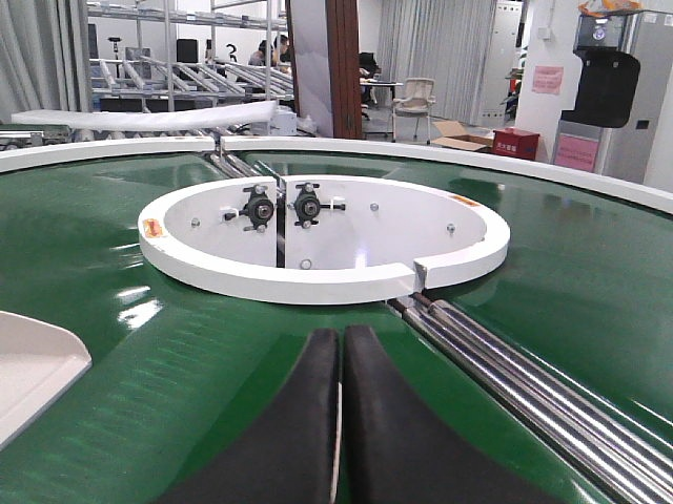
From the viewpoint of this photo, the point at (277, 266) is 47 inches away.
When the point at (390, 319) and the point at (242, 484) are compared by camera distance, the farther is the point at (390, 319).
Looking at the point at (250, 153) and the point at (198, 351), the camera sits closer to the point at (198, 351).
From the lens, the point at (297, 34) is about 93 inches away.
